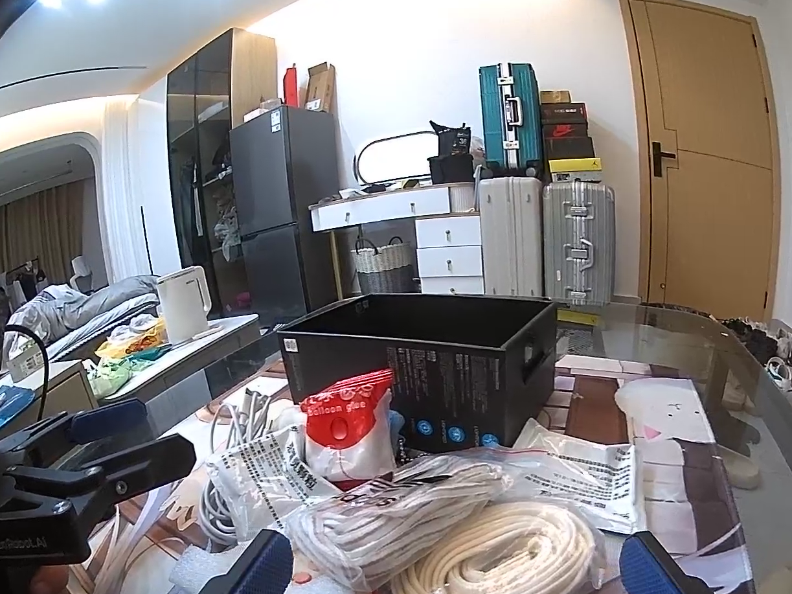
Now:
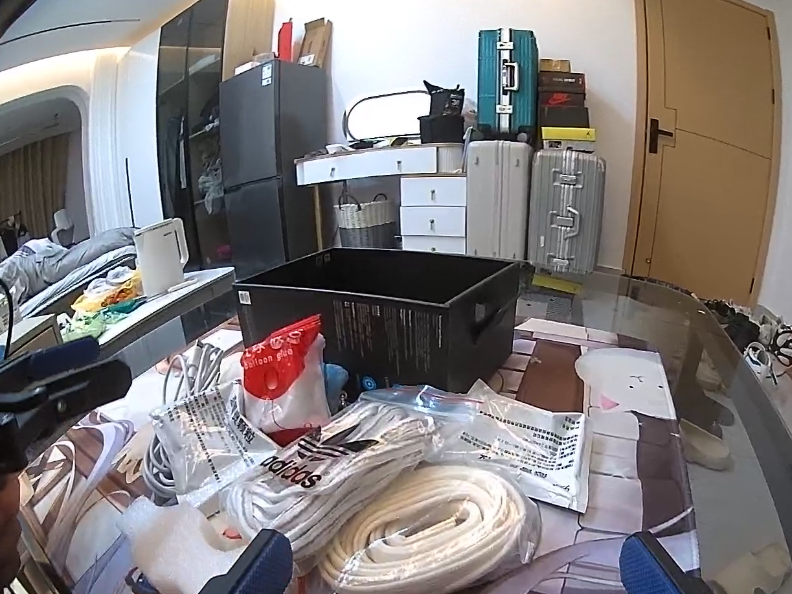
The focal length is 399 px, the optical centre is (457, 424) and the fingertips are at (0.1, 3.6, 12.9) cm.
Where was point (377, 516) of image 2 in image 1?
[453, 555]
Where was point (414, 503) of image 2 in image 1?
[488, 540]
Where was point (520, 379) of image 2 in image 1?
[566, 415]
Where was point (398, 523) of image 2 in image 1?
[474, 560]
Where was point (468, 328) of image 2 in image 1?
[520, 369]
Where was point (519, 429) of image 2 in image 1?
[574, 463]
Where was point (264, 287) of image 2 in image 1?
[310, 335]
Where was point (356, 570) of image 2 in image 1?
out of view
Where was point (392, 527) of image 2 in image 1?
[469, 564]
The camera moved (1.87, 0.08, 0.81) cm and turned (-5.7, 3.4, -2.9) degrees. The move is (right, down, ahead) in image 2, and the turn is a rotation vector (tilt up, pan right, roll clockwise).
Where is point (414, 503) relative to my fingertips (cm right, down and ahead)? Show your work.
Match in image 1: (488, 540)
Lens distortion: small
Corrected for the turn = (488, 540) rotated by (5.7, -3.4, 2.9) degrees = (459, 499)
Disparity in x = 459 − 414 = 45 px
Pixels from centre = 459 − 457 = 2 px
Depth = (focal length × move right − pixels from centre × move ahead) / disparity = (399 × 1.87 − 2 × 0.81) / 45 = (746.13 − 1.62) / 45 = 744.51 / 45 = 16.5 cm
Right of the camera = (x − centre x) × depth / focal length = (414 − 457) × 16.5 / 399 = -1.8 cm
Down from the camera = (y − centre y) × depth / focal length = (503 − 424) × 16.5 / 399 = 3.3 cm
Offset = (right, down, depth) − fingertips = (-1.8, 3.3, 16.5) − (0.1, 3.6, 12.9) = (-1.9, -0.3, 3.6) cm
Between the fingers? no
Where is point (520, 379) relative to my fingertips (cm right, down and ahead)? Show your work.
Match in image 1: (566, 415)
Lens distortion: too large to triangulate
Estimated depth ≈ 28.1 cm
Right of the camera = (x − centre x) × depth / focal length = (520 − 457) × 28.1 / 399 = 4.4 cm
Down from the camera = (y − centre y) × depth / focal length = (379 − 424) × 28.1 / 399 = -3.2 cm
Offset = (right, down, depth) − fingertips = (4.4, -3.2, 28.1) − (0.1, 3.6, 12.9) = (4.3, -6.8, 15.2) cm
Between the fingers? no
